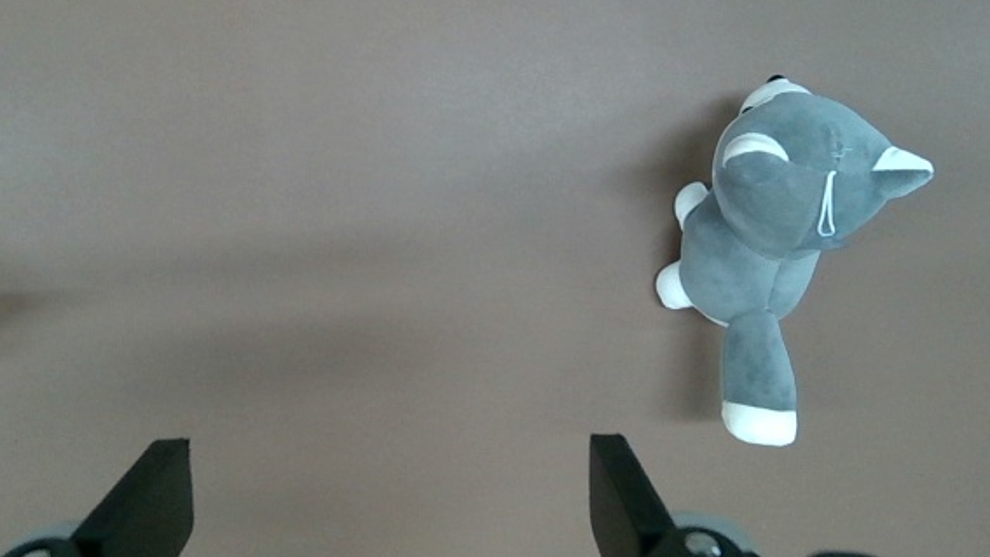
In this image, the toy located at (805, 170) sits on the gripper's right.
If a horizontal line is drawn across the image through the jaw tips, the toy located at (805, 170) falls above it.
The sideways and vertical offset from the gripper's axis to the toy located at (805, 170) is 261 mm to the right and 46 mm up.
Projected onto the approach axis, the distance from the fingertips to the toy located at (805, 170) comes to 290 mm.
